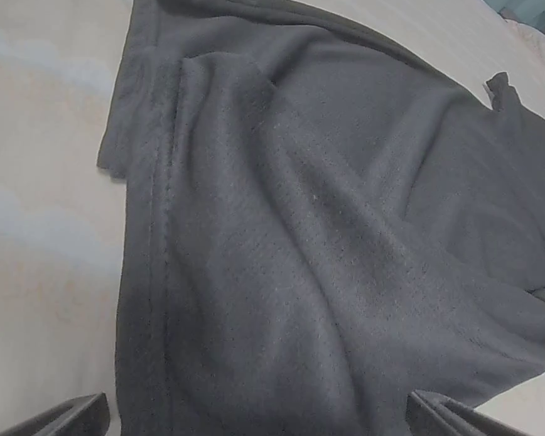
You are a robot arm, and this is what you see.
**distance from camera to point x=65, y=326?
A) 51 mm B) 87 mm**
B

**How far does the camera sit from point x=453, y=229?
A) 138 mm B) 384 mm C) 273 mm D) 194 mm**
D

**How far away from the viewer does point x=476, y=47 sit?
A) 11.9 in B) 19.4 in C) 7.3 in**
B

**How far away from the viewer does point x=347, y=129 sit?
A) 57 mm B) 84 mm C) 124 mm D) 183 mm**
D

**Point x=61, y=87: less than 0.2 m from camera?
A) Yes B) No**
A

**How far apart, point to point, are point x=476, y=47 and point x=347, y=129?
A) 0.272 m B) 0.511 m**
B

